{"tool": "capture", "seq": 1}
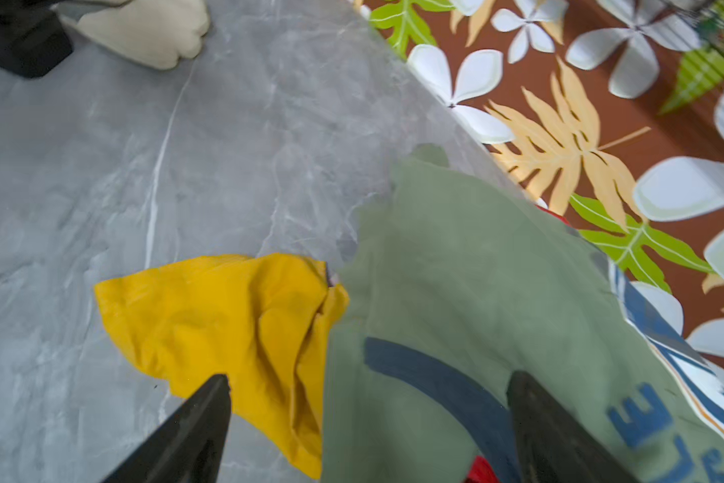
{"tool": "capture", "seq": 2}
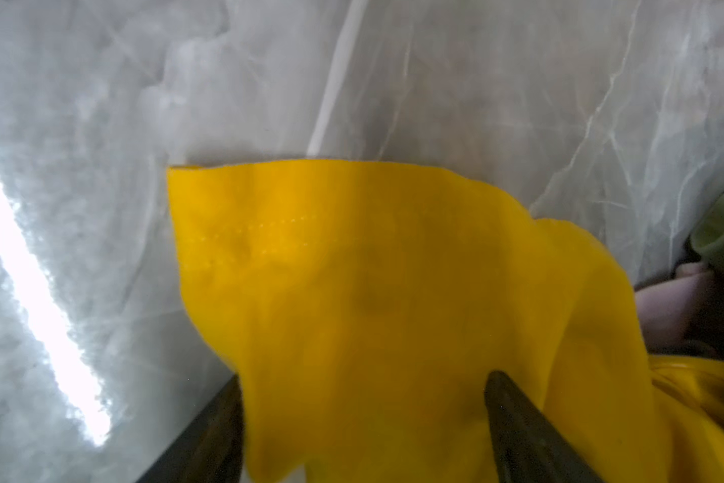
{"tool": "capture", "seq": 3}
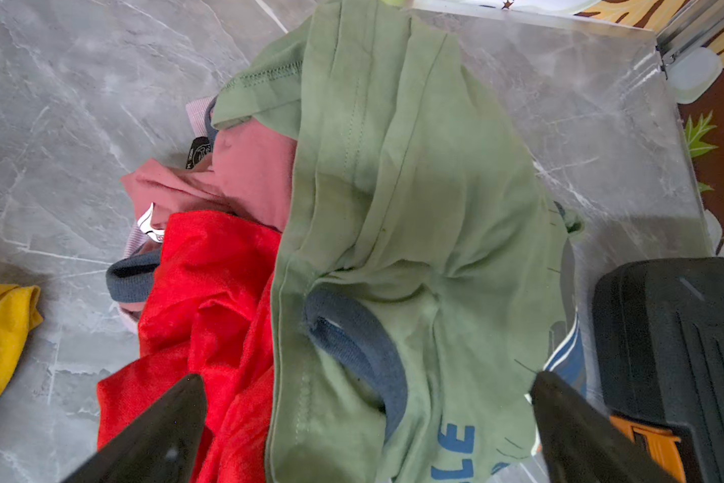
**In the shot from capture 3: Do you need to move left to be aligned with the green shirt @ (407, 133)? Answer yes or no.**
No

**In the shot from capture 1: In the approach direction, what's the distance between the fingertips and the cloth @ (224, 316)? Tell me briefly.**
Roughly 5.4 inches ahead of the tips.

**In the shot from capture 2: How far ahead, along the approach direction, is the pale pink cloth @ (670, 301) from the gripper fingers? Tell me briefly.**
Roughly 2.6 inches.

